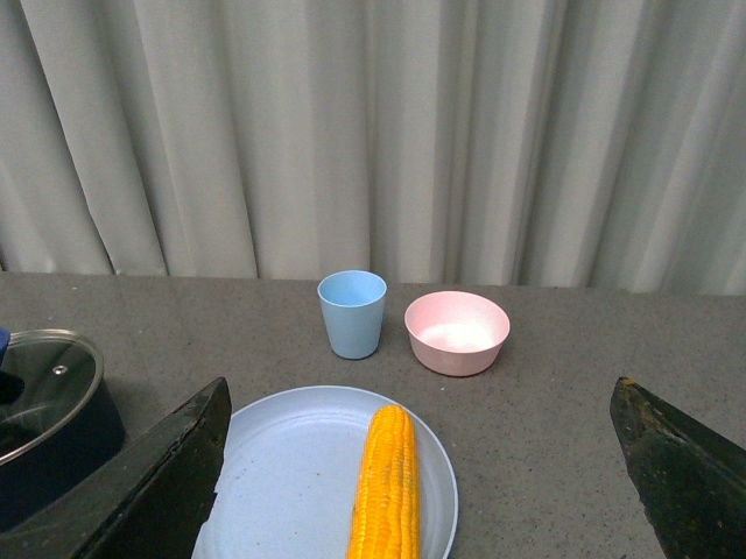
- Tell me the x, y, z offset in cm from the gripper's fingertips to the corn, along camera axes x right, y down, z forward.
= (0.0, 14.4, 21.0)
